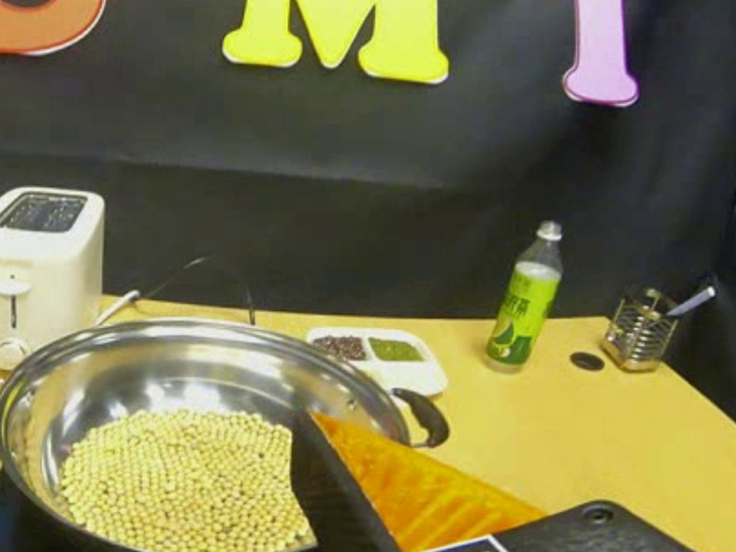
How much further away from here is the point at x=367, y=259 than the white toaster at pixel x=33, y=299? Tell me briefly.
Approximately 445 millimeters.
What is the distance between the camera and the point at x=458, y=325? Answer in a sentence.
The point at x=458, y=325 sits about 820 millimeters away.
Which is nearer to the camera, would you say: the steel pot at pixel x=184, y=419 or the point at x=387, y=299? Answer in a sentence.
The steel pot at pixel x=184, y=419 sits closer.
